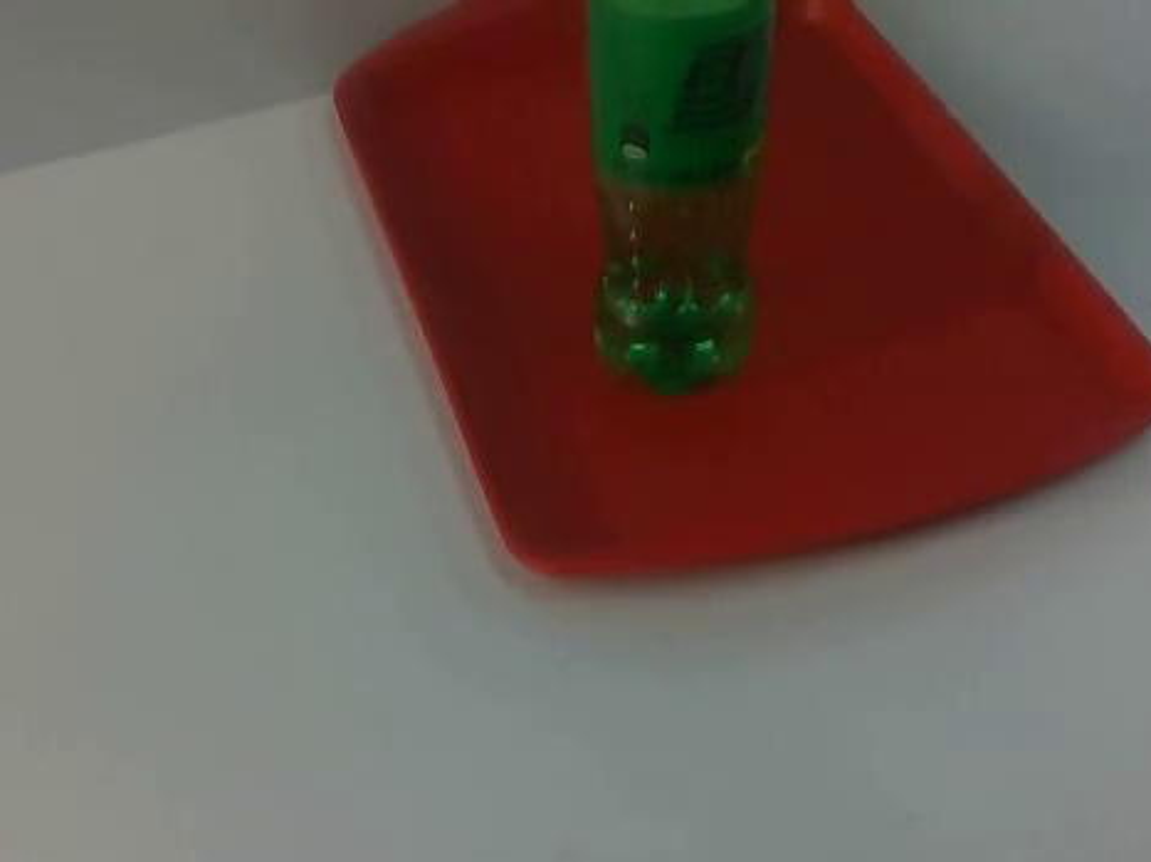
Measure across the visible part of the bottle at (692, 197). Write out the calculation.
True size ≈ 5.4 cm
Edge pixels: (601, 197), (754, 197)
Size in pixels = 754 - 601 = 153 px
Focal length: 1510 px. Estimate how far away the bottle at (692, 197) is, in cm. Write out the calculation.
Depth = focal length * true size / size in pixels = 1510 * 5.4 / 153 = 53.3 cm
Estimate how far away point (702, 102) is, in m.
0.486
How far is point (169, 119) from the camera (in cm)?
71.5
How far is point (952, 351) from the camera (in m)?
0.592
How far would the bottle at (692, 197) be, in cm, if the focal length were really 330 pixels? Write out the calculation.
Depth = focal length * true size / size in pixels = 330 * 5.4 / 153 = 11.6 cm
